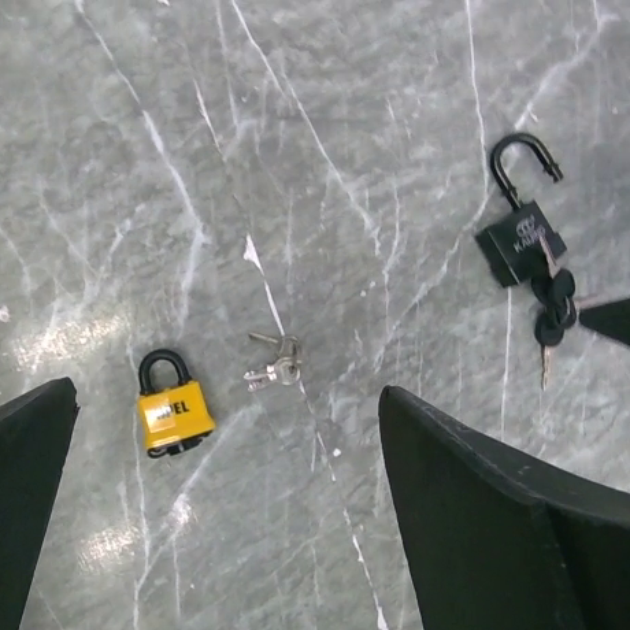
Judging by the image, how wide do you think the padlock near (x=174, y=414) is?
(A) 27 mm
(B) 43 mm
(B) 43 mm
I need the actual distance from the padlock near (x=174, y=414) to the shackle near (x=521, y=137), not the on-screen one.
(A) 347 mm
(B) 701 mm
(A) 347 mm
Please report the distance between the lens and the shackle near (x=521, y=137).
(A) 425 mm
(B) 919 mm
(A) 425 mm
